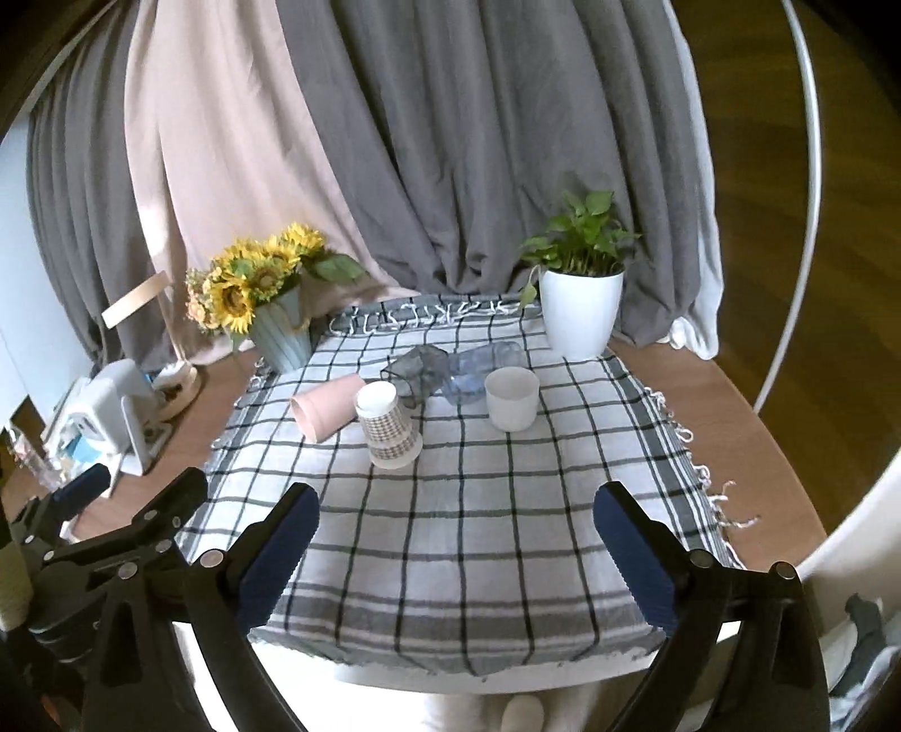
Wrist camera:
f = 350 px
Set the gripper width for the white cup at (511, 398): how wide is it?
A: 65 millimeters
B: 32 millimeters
A: 65 millimeters

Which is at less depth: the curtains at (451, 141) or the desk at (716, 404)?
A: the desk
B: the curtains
A: the desk

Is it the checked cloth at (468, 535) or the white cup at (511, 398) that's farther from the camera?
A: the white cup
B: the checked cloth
A: the white cup

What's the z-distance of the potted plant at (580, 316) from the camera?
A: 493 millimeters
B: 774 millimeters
A: 493 millimeters

